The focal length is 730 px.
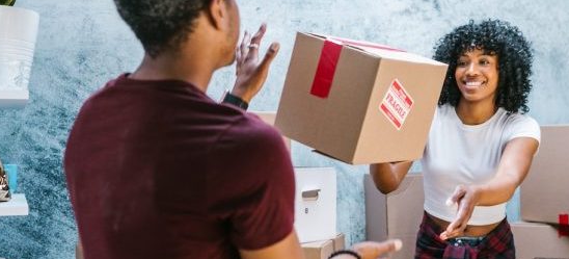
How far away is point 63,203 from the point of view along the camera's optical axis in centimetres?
263

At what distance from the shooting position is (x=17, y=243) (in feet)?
8.34

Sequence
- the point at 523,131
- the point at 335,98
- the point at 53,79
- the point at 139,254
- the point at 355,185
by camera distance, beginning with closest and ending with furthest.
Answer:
the point at 139,254 → the point at 335,98 → the point at 523,131 → the point at 53,79 → the point at 355,185

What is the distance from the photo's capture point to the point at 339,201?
311 cm

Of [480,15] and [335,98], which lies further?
[480,15]

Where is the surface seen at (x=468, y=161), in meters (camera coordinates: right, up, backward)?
(0.55, -0.10, -2.17)

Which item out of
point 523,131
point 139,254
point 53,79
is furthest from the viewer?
point 53,79

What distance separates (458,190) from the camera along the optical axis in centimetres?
173

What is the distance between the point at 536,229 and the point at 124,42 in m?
1.68

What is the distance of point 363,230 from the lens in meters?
3.15

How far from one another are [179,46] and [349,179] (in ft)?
7.35

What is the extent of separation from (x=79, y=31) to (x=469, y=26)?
4.54 feet

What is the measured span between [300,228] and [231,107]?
1.66 metres

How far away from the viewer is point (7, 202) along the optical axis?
1933mm

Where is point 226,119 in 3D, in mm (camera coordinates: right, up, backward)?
(-70, 13, -880)

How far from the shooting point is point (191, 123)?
0.88 m

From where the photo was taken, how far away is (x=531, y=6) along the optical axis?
346cm

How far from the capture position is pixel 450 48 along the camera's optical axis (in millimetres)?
2376

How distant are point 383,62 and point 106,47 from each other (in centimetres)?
153

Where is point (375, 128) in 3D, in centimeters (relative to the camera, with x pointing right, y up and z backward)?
(19, 0, -150)

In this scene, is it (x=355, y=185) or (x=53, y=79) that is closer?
(x=53, y=79)

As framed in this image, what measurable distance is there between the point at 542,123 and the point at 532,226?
913 mm

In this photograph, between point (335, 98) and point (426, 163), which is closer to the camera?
point (335, 98)
